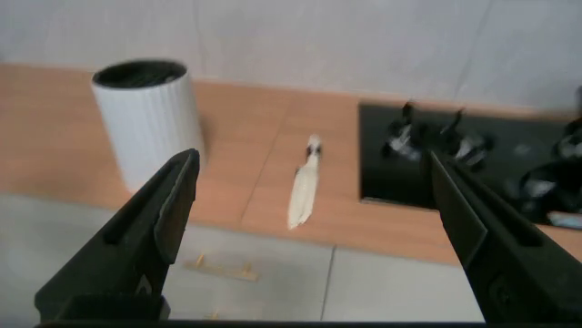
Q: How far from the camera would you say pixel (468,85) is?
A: Around 86.6 centimeters
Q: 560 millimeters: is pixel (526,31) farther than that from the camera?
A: Yes
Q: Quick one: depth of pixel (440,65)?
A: Around 84.6 centimeters
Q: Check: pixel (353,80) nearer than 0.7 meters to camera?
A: No
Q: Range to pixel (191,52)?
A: Around 95.6 centimeters
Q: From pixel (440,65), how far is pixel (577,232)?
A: Around 53.3 centimeters
